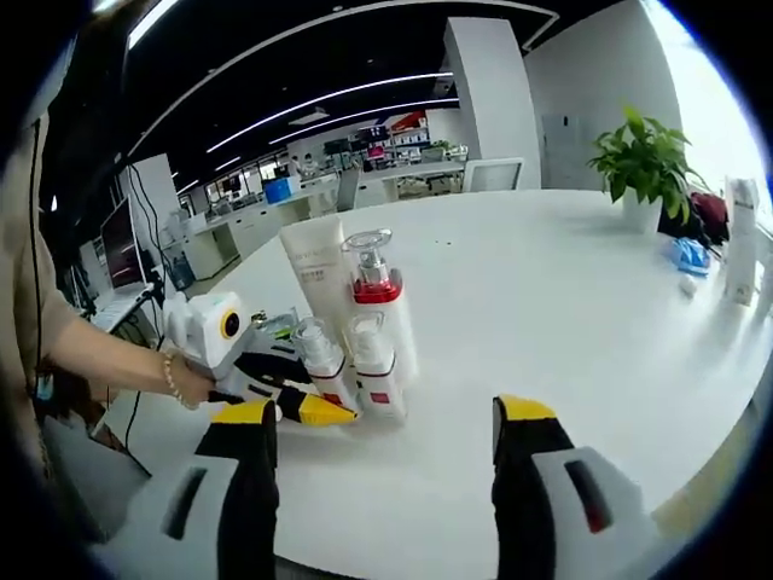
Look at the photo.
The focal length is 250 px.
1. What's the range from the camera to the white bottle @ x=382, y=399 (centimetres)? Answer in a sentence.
The white bottle @ x=382, y=399 has a depth from the camera of 19.5cm.
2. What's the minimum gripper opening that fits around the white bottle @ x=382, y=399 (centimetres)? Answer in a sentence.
The span of the white bottle @ x=382, y=399 from edge to edge is 3.0cm.
